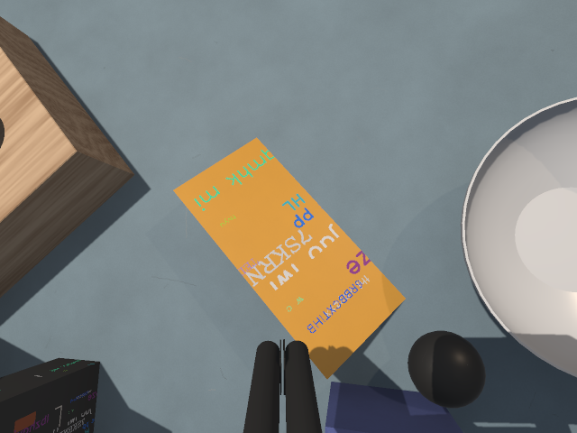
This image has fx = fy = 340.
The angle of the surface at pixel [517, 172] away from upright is 58°.
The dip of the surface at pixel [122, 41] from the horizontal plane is 0°.
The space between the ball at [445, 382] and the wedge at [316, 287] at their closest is 2 cm.
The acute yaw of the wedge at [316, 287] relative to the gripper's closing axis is 49°.
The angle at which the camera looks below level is 78°.
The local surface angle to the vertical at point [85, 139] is 0°.
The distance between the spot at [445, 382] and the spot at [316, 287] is 8 cm.
